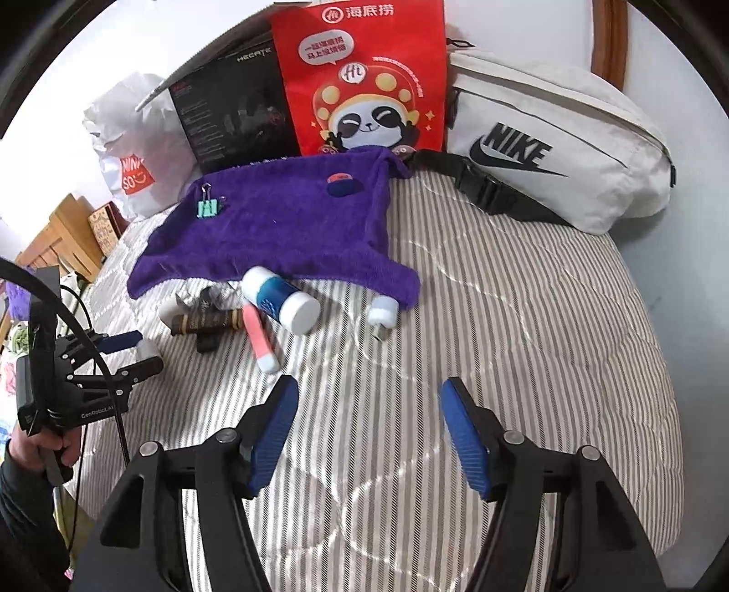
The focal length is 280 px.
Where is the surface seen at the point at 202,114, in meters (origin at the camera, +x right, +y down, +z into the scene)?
(-0.286, -0.330, 0.324)

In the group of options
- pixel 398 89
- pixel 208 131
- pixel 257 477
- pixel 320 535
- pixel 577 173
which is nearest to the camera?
pixel 257 477

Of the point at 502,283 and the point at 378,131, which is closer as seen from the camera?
the point at 502,283

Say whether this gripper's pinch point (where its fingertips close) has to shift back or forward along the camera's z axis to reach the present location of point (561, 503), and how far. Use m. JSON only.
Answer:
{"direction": "back", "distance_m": 0.077}

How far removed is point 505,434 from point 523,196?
315 mm

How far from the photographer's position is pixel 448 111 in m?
0.324

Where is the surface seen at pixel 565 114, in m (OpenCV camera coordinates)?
(0.228, -0.227, 0.206)

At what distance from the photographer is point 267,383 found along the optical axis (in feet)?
0.726

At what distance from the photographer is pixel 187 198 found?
369mm

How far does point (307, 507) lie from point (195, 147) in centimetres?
56.3

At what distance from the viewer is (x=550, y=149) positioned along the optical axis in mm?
245

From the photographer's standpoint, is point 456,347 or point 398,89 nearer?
point 456,347

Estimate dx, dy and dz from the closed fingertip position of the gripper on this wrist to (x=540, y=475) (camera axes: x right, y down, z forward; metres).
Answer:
(0.044, 0.008, -0.075)

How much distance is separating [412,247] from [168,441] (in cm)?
32.0

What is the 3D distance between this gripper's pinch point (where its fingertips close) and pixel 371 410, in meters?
0.084

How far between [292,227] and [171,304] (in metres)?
0.171

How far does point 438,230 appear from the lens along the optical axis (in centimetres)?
30.6

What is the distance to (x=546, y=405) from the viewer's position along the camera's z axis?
0.608ft

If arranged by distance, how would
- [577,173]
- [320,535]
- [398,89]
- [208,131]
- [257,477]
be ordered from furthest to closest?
[208,131] → [398,89] → [577,173] → [320,535] → [257,477]

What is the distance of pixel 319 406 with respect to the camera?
0.207m

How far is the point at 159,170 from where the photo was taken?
352mm

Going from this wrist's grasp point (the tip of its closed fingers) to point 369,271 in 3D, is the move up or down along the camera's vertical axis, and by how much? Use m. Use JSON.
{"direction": "up", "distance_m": 0.070}

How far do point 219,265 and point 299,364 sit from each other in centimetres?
14.7

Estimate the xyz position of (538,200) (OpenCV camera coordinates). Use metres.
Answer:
(0.222, -0.144, 0.301)

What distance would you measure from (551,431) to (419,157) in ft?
1.261

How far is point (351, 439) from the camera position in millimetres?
191

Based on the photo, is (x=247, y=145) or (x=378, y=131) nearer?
(x=378, y=131)
